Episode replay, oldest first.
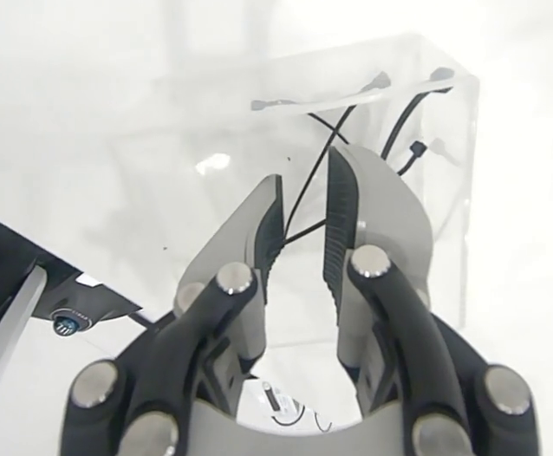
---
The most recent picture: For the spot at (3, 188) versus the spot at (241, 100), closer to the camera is the spot at (241, 100).
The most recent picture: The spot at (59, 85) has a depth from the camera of one hundred twenty-nine millimetres.
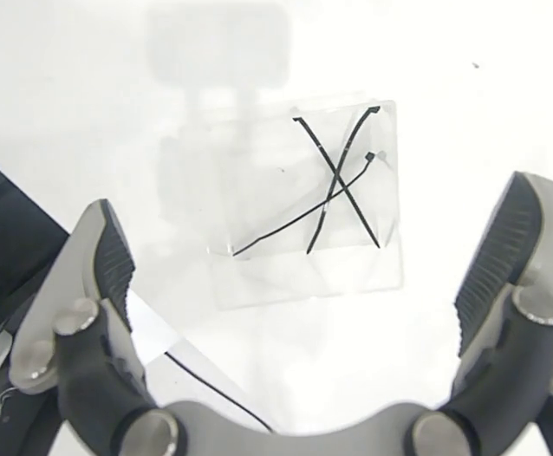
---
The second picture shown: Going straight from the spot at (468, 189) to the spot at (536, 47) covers eighty millimetres.
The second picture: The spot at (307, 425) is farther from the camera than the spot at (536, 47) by ninety-six millimetres.
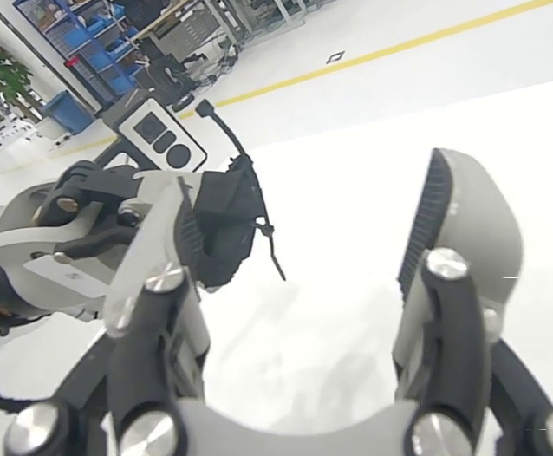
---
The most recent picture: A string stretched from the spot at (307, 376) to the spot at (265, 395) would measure thirty-nine millimetres.
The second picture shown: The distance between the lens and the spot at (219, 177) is two hundred five millimetres.
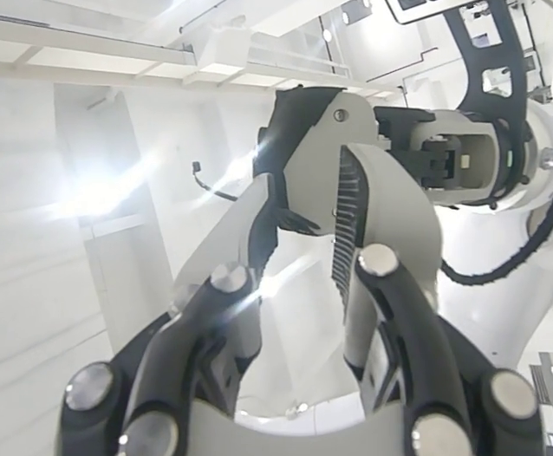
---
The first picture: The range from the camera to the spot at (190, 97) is one hundred twenty-nine millimetres.
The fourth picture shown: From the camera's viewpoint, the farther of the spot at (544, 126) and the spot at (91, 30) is the spot at (91, 30).
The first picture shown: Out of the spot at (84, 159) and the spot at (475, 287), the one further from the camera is the spot at (475, 287).
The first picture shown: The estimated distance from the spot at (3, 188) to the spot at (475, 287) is two hundred five millimetres.
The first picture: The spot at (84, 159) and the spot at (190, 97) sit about fifty millimetres from each other.
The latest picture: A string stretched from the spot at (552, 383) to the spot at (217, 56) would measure five thousand nine hundred sixty-six millimetres.
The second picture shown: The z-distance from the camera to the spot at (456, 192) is two hundred eight millimetres.
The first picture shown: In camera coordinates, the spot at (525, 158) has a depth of one hundred thirty-seven millimetres.
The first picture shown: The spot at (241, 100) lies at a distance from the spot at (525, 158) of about one hundred eight millimetres.
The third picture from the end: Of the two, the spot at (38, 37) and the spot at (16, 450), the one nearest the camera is the spot at (16, 450).
